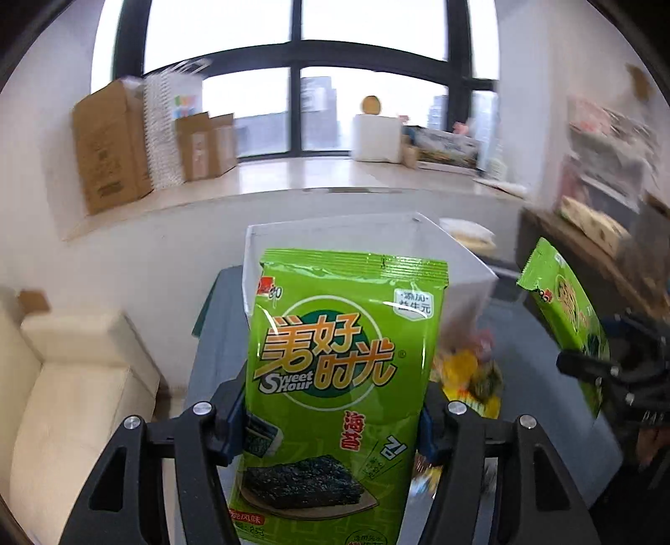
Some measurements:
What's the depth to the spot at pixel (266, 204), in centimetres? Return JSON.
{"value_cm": 51.9}
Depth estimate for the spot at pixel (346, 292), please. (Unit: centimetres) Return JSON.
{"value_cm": 8.4}
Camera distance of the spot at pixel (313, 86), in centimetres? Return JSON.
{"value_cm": 80.0}
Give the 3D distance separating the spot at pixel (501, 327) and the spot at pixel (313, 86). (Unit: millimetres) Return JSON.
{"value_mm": 1046}
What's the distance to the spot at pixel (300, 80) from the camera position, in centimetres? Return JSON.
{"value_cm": 76.1}
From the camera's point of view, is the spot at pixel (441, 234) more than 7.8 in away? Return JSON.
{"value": true}
